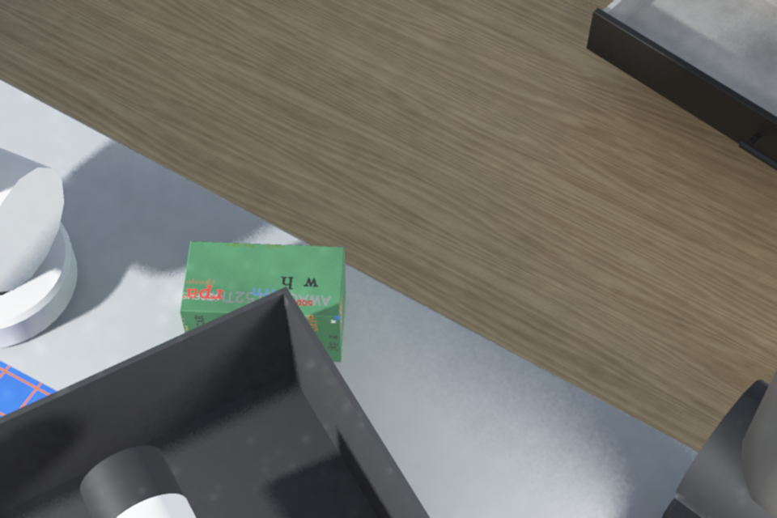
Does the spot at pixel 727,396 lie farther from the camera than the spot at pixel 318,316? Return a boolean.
True
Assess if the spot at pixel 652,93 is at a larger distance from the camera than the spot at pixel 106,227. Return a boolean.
True
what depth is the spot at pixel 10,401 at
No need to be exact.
1052 mm.
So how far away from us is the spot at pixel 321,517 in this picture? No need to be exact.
997 mm.
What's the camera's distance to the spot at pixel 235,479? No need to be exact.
1013 mm.
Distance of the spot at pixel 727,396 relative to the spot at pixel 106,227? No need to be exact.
982 mm.
